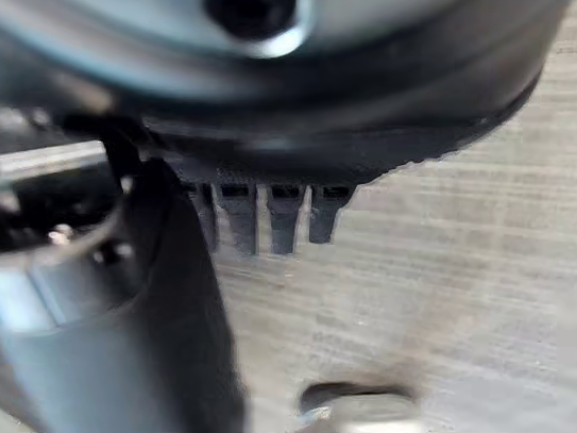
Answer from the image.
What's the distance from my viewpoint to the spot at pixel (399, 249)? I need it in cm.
49.5 cm
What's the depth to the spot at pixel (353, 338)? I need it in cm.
57.9 cm
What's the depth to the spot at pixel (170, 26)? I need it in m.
0.041 m
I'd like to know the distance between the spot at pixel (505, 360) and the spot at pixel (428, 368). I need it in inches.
4.5 in
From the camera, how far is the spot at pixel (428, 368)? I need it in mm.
551 mm
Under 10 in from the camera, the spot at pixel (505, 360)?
no
